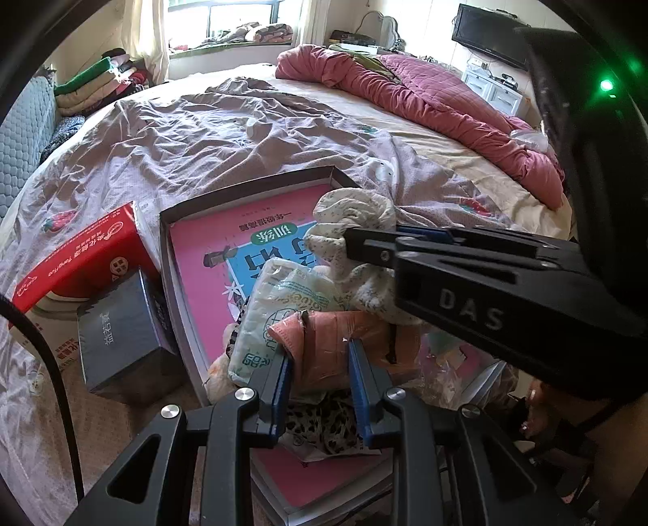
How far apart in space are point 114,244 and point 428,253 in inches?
7.90

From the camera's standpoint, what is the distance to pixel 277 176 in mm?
272

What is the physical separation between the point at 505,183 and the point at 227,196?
2.067 ft

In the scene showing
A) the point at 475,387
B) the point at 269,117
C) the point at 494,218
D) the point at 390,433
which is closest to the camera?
the point at 390,433

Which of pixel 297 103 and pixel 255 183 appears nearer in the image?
pixel 255 183

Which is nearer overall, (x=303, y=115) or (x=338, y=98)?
(x=303, y=115)

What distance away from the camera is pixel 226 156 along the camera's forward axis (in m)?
0.338

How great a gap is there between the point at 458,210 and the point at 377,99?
646 mm

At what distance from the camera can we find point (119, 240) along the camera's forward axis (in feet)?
0.453

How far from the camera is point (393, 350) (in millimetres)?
132

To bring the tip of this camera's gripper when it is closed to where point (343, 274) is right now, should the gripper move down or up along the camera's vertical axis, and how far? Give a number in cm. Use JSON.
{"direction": "up", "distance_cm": 3.9}

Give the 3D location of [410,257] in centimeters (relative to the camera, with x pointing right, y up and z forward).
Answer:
(2.9, 0.8, 7.8)

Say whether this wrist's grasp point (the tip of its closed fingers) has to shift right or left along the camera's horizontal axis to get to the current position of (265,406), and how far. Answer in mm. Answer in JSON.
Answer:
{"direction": "left", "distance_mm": 18}

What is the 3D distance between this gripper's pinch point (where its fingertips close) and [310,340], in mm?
17

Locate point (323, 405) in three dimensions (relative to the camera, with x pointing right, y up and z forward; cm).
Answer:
(0.1, -6.8, 12.6)

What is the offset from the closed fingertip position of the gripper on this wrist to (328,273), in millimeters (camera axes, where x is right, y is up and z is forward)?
(4, 40, 8)

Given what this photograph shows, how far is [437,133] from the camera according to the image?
1.913ft

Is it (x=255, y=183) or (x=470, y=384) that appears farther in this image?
(x=255, y=183)

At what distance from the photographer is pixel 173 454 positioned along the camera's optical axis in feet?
0.156

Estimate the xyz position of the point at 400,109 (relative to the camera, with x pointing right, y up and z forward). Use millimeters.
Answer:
(253, 555, 625)

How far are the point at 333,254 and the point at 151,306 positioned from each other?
4.87 inches

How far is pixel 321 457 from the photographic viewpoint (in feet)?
0.418

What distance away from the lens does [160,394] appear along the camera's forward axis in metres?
0.150

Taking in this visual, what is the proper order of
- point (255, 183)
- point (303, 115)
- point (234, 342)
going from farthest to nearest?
1. point (303, 115)
2. point (255, 183)
3. point (234, 342)

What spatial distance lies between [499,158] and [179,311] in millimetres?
799

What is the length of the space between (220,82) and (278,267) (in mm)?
845

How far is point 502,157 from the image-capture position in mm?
499
